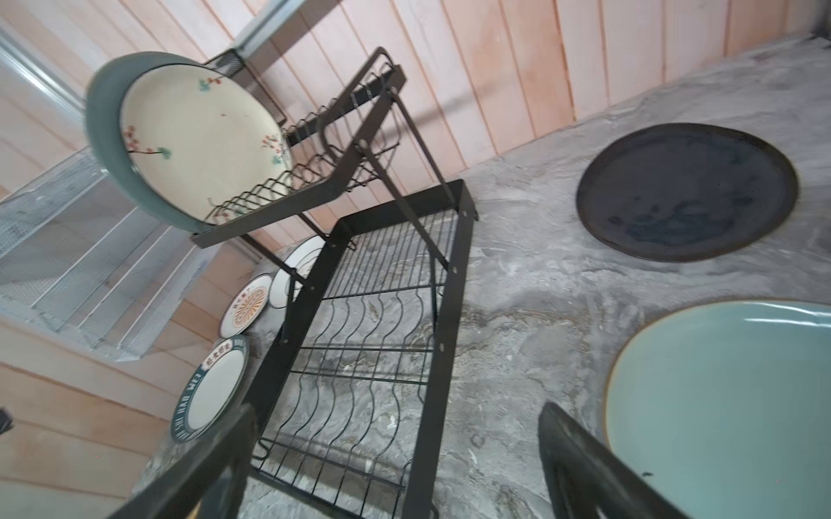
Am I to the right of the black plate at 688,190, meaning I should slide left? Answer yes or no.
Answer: no
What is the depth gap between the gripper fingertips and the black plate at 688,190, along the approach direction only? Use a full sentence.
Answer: Depth-wise, along the approach, the black plate at 688,190 lies in front of the fingers by 24.2 cm.
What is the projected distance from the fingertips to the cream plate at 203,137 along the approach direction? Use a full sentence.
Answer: To be level with the cream plate at 203,137, the gripper must still advance 33.8 cm.
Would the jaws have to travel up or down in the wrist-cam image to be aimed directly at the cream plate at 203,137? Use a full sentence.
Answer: In image space, the end effector points at the cream plate at 203,137 after moving up.
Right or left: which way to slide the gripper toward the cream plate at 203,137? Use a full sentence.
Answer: The side of the gripper that the cream plate at 203,137 is on is the left.
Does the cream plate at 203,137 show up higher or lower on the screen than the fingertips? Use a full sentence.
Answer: In the frame, the cream plate at 203,137 appears higher than the fingertips.
